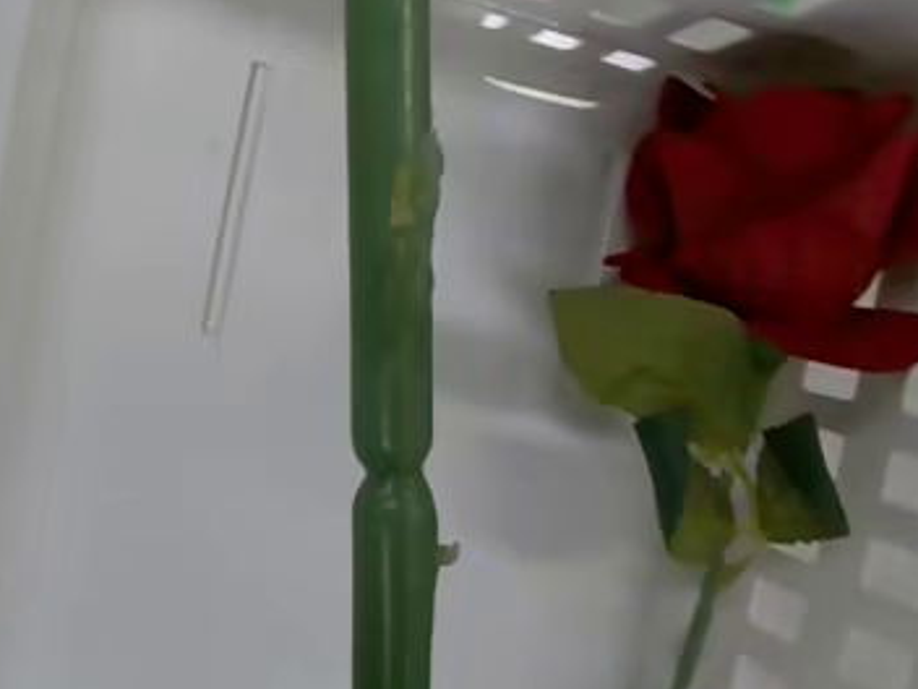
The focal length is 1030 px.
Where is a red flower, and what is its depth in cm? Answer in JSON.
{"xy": [783, 212], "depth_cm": 25.0}
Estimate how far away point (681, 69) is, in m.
0.301
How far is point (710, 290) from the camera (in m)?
0.263
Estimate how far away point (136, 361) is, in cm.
27.4
